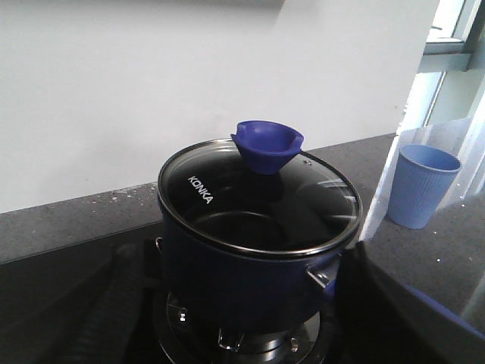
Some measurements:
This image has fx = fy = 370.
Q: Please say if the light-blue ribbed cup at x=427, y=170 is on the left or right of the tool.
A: right
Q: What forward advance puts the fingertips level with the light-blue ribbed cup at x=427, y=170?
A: 356 mm
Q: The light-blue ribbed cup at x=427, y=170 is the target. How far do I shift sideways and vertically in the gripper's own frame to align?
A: 244 mm right, 103 mm down
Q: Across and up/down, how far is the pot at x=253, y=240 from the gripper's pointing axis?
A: 9 mm right, 60 mm down
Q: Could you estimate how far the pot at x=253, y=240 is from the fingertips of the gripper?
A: 132 mm
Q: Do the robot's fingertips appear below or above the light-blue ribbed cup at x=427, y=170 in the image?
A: below
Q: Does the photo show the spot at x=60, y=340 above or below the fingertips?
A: below
